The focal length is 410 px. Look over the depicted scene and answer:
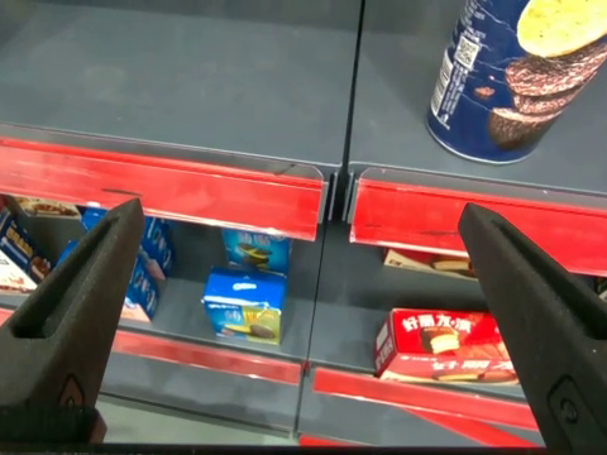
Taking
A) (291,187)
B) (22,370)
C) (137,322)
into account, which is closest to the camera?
(22,370)

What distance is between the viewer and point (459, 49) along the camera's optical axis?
0.671ft

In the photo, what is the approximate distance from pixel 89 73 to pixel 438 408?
56.0 centimetres

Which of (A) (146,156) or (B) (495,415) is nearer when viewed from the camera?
(A) (146,156)

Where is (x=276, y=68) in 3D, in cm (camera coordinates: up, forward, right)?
(10.7, 27.8, -1.9)

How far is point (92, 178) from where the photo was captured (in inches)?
9.67

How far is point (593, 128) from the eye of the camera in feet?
0.832

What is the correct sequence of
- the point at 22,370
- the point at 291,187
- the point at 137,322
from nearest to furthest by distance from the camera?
1. the point at 22,370
2. the point at 291,187
3. the point at 137,322

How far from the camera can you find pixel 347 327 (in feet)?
1.930

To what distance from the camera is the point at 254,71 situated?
0.906 ft

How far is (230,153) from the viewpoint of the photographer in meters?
0.237

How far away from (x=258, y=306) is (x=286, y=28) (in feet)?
0.962

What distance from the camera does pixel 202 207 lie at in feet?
0.809

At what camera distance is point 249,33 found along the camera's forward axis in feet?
0.980

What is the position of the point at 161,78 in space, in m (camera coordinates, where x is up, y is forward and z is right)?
(0.100, 0.271, -0.096)

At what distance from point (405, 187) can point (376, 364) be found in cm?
38.7

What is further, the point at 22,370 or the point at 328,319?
the point at 328,319

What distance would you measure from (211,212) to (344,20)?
0.178 meters

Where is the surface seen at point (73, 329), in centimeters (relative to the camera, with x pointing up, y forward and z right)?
(-1.9, 7.6, -4.4)

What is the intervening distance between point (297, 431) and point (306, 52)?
77.4 centimetres

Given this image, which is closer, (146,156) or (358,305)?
(146,156)

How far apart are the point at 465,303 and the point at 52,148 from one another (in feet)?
1.827

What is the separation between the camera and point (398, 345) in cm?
47.8
